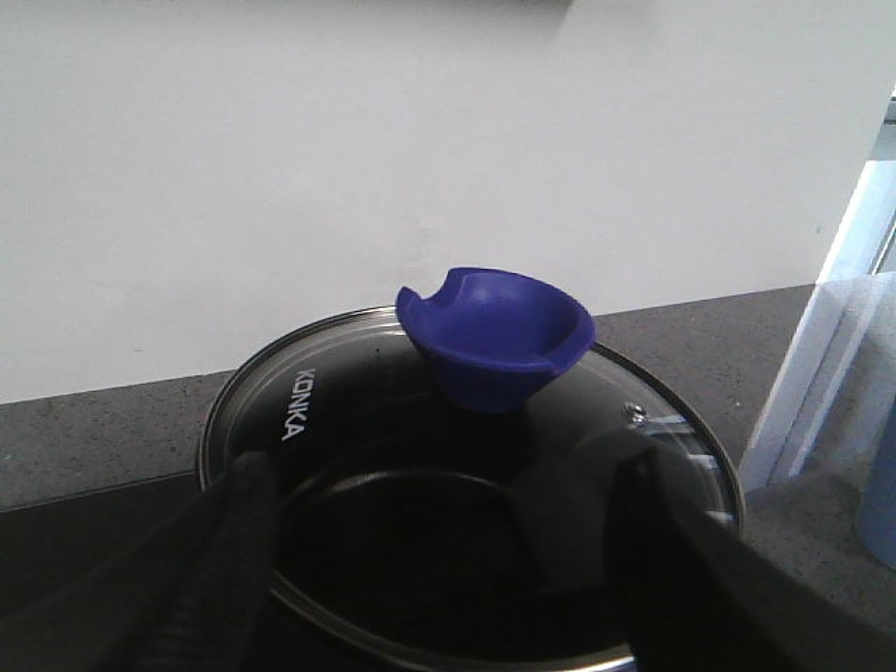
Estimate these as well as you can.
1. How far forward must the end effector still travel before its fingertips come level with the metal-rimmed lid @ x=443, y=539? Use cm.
5.1 cm.
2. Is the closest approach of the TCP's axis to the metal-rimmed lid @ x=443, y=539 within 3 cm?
No.
